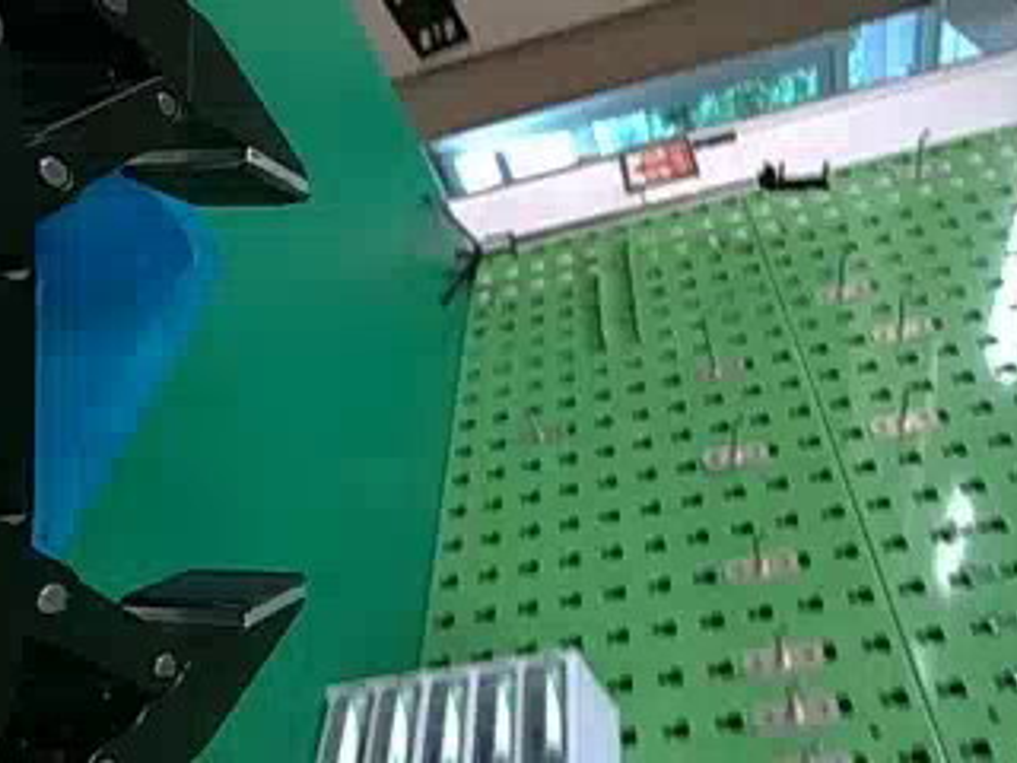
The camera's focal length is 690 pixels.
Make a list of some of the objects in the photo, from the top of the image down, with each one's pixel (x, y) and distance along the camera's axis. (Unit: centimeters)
1. red and white sign: [672, 160]; 160.6 cm
2. black clamp: [773, 176]; 102.5 cm
3. black clamp: [468, 262]; 110.8 cm
4. metal pegboard hook: [840, 290]; 97.7 cm
5. metal pegboard hook: [716, 367]; 93.8 cm
6. metal pegboard hook: [541, 433]; 93.5 cm
7. metal pegboard hook: [732, 453]; 83.4 cm
8. metal pegboard hook: [786, 656]; 65.7 cm
9. metal pegboard hook: [796, 710]; 62.1 cm

